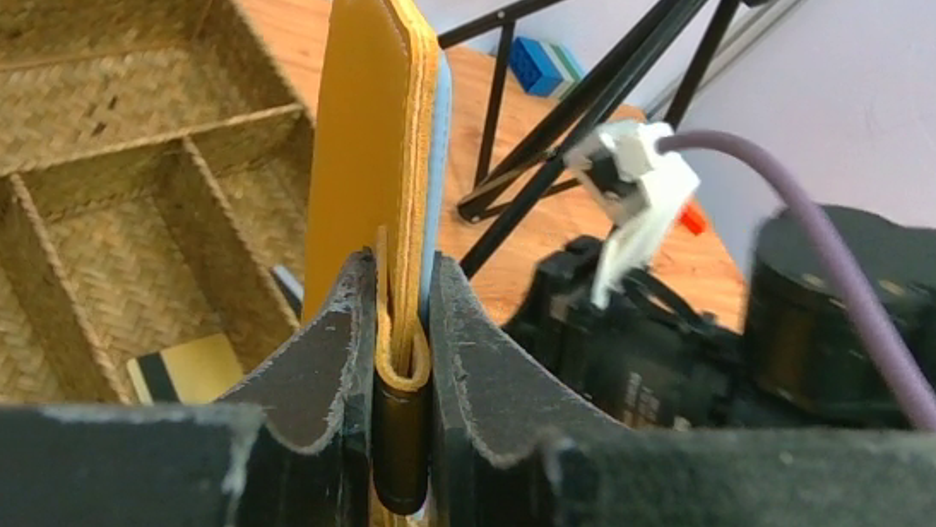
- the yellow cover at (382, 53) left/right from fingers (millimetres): left by 4
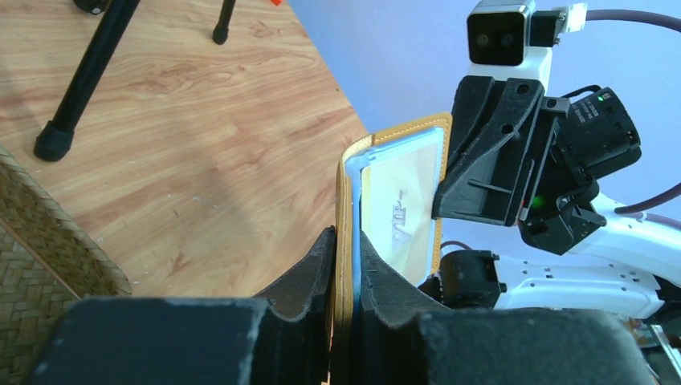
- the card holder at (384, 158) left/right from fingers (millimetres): right by 16
